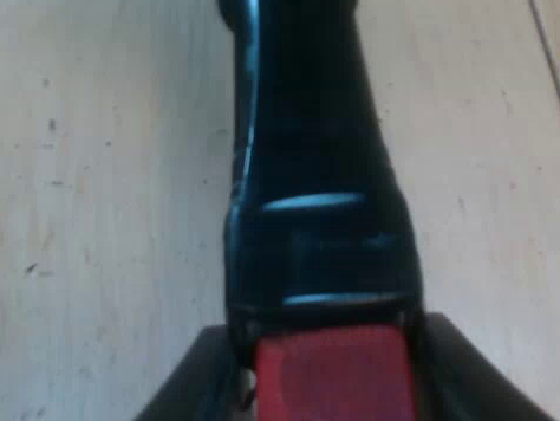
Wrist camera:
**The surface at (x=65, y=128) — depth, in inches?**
10 in

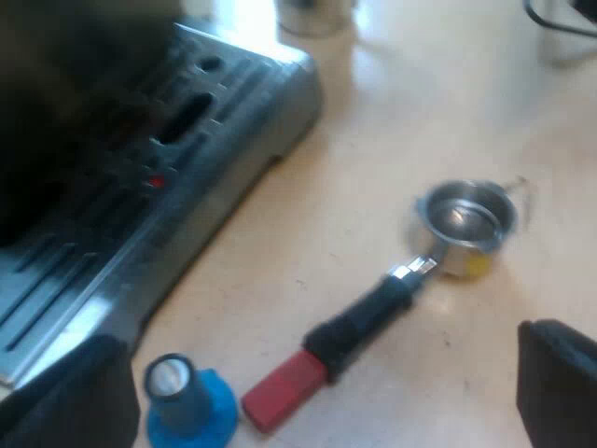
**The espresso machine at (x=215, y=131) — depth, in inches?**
15 in

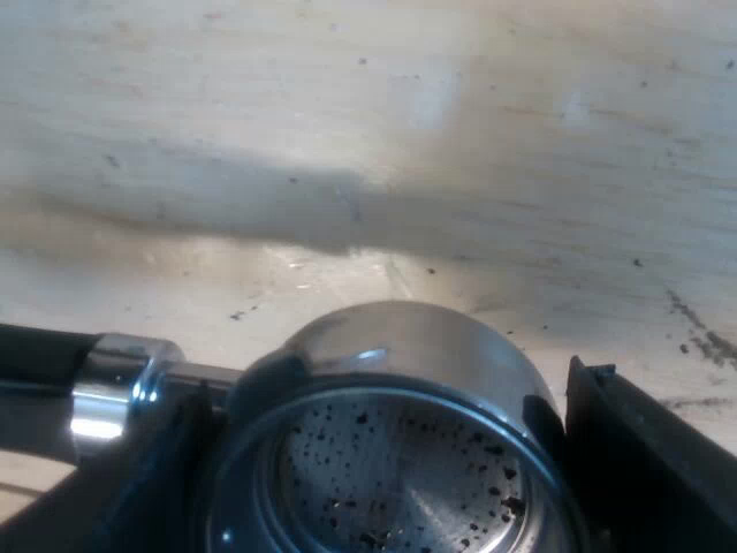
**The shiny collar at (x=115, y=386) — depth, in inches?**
5 in

